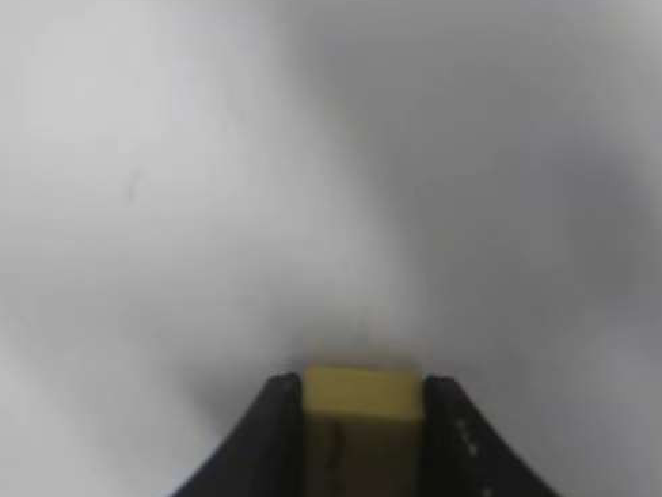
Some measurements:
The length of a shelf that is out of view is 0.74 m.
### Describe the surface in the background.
It is a plain, pale grey or whitish surface with soft shadows across it.

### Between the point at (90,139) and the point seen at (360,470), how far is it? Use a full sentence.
The vector from the point seen at (360,470) to the point at (90,139) has a length of 69 mm.

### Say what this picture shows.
A blurry close-up shows a dull yellow, square-ended object between two dark gripper fingers, against a pale grey surface.

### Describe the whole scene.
Most of the view is a blurred, whitish-grey surface, with a broad darker shadow towards the right. At the bottom, two dark gripper fingers sit on either side of a yellowish-brown object with a flat end. A small, faint dark mark is visible on the surface at the left.

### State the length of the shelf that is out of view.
The shelf is 0.74 m long.

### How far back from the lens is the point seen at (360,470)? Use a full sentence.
The depth at the point seen at (360,470) is 109 mm.

